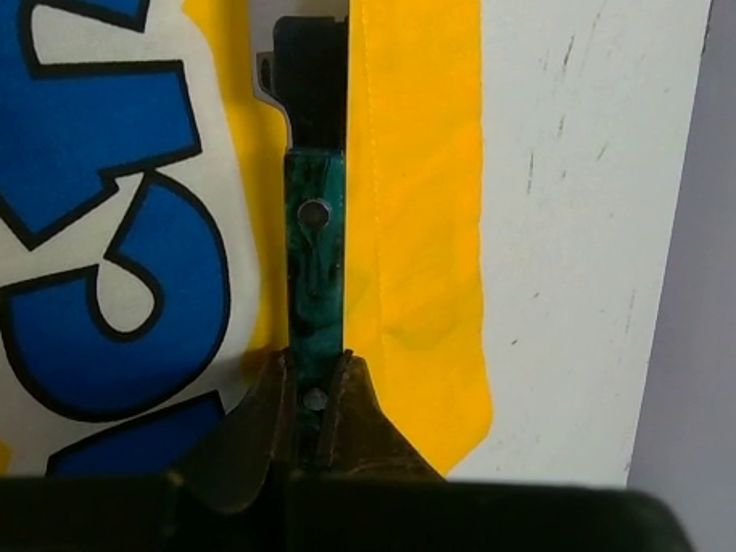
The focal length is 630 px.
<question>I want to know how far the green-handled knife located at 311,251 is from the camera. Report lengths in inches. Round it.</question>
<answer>5 inches</answer>
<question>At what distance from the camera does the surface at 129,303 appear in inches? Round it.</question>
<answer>5 inches</answer>
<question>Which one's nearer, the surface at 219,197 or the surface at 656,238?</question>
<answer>The surface at 219,197</answer>
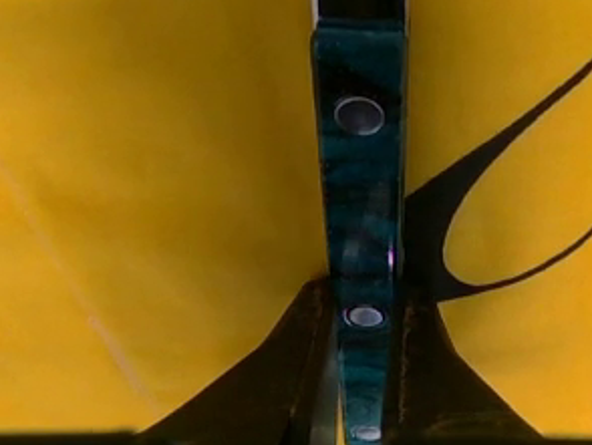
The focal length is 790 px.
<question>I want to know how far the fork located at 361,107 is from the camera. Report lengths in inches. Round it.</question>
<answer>4 inches</answer>
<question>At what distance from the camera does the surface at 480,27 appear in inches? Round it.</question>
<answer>4 inches</answer>
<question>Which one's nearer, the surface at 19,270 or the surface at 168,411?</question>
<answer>The surface at 19,270</answer>
